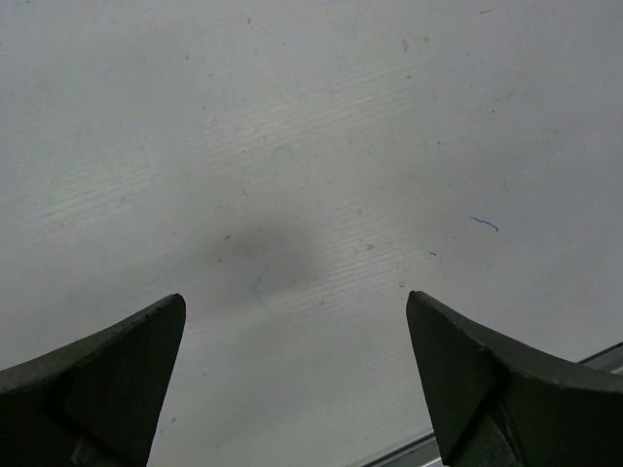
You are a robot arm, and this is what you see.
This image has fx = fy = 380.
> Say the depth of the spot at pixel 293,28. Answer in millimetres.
I'd estimate 236 mm.
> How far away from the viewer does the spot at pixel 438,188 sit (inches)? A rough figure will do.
Its depth is about 10 in.
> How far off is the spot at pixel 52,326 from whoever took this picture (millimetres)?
229 mm, roughly.
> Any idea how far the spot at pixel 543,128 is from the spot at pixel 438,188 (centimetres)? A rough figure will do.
Around 9 cm.
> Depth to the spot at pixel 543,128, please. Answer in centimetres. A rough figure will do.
It's about 27 cm away.
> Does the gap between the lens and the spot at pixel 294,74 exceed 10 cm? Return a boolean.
true
